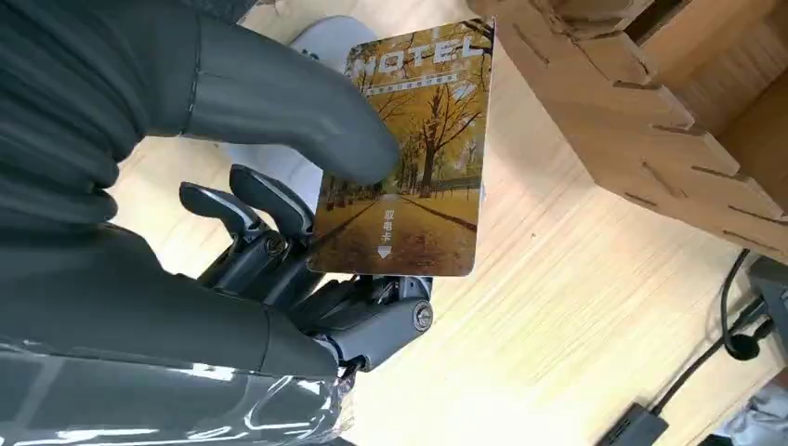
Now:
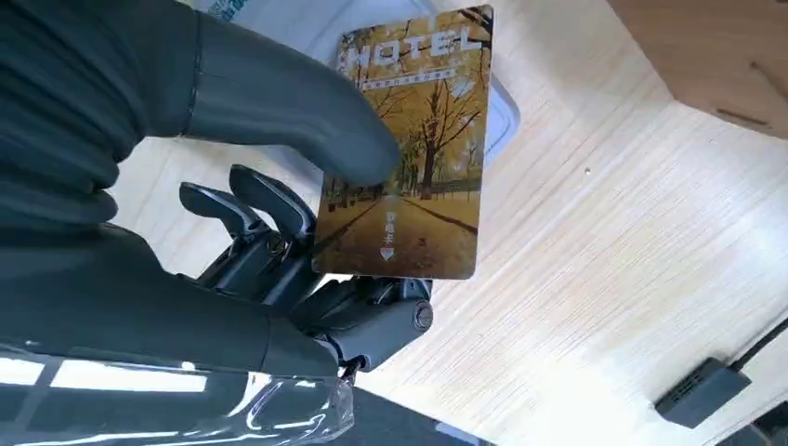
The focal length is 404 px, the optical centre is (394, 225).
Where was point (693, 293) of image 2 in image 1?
[618, 343]
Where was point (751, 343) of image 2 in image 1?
[666, 389]
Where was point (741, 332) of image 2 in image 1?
[656, 379]
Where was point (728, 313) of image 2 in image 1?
[646, 362]
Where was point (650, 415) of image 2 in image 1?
out of view
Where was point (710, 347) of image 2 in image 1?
[634, 393]
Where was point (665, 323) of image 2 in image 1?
[598, 371]
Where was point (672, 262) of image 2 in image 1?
[600, 315]
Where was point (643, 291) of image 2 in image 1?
[579, 340]
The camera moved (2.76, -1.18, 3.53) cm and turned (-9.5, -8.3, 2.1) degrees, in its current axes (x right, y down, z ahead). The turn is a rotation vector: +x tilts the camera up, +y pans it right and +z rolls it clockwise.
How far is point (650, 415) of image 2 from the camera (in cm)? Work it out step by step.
In image 1: out of view, so can't triangulate
Estimated depth ≈ 38.6 cm
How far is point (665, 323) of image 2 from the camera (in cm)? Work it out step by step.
In image 1: (598, 371)
Lens distortion: small
With the camera's turn undone = (598, 371) rotated by (9.5, 8.3, -2.1) degrees = (671, 299)
Shift in y = 299 - 323 = -24 px
Pixels from centre = 299 - 225 = 74 px
Depth = (focal length × move down - pixels from centre × move ahead) / shift = (404 × (-1.18) - 74 × 3.53) / (-24) = (-476.72 - 261.22) / (-24) = -737.94 / (-24) = 30.7 cm
